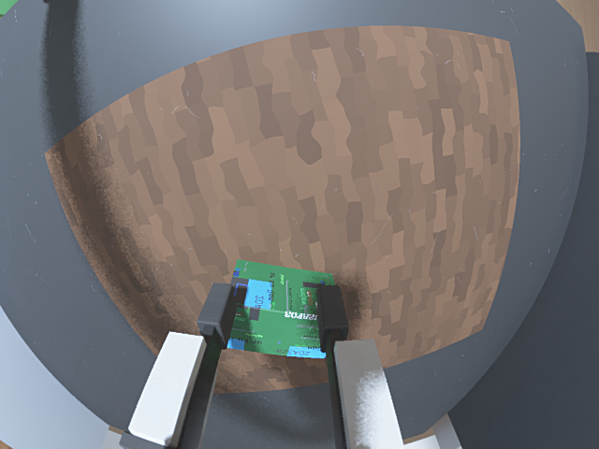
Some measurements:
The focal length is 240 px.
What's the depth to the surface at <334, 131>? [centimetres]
14.1 centimetres
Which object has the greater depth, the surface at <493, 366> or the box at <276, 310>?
the surface at <493, 366>
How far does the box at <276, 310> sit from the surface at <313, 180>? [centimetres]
8.3 centimetres
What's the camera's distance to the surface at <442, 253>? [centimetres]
18.5 centimetres
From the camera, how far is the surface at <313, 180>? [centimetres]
15.3 centimetres
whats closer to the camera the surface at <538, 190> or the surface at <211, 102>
the surface at <211, 102>
